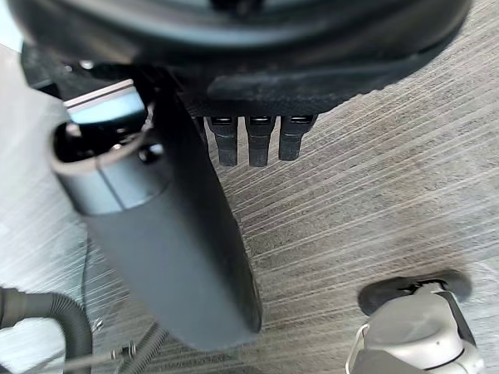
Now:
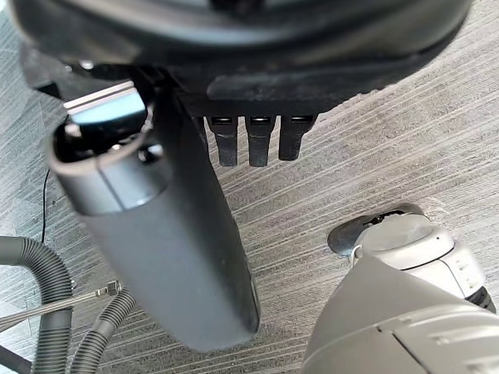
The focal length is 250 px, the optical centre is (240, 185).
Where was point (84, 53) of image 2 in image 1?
on the gripper
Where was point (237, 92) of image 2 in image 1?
on the gripper
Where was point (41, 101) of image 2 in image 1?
hidden
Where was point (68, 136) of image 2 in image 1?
on the gripper
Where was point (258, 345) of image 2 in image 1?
out of view
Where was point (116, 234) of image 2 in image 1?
on the gripper
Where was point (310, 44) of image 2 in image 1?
on the gripper
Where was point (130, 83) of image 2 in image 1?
on the gripper
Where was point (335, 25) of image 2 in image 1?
on the gripper
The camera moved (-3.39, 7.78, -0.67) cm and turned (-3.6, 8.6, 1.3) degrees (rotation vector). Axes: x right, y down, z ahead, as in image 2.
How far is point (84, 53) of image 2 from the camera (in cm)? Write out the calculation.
Same point in image 1: it moves with the camera, so can't triangulate
Depth by eye ≈ 4.7 cm
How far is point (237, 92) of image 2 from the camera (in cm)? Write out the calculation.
Same point in image 1: it moves with the camera, so can't triangulate
Depth by eye ≈ 6.3 cm
